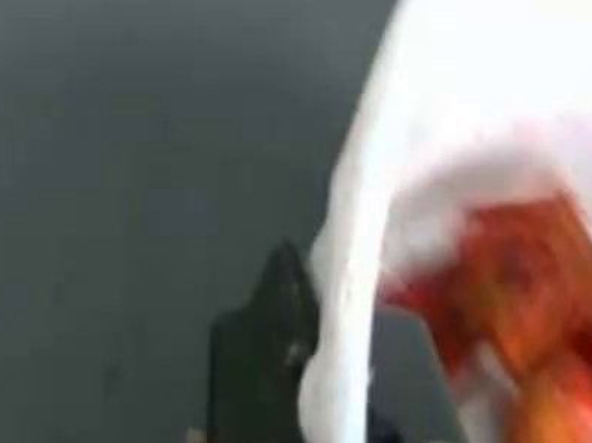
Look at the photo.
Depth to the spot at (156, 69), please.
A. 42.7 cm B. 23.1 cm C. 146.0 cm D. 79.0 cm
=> B
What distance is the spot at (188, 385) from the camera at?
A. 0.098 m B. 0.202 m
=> B
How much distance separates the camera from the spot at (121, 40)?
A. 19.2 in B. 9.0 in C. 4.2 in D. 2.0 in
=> B
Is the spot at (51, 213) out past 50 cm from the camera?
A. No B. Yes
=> A
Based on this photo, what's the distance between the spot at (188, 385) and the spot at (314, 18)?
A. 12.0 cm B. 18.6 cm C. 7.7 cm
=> A
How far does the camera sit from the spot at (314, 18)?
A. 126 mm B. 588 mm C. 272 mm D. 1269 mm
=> C
